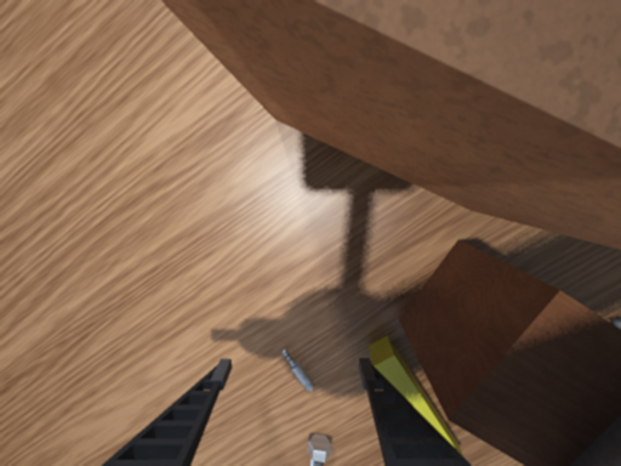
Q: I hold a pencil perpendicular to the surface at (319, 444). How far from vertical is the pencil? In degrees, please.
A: 89
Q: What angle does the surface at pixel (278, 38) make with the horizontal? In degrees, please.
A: 90
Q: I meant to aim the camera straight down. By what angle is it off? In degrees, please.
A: 12
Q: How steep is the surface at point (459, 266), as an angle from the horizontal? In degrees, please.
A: 90
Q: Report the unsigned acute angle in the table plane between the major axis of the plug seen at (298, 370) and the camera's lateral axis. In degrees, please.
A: 57
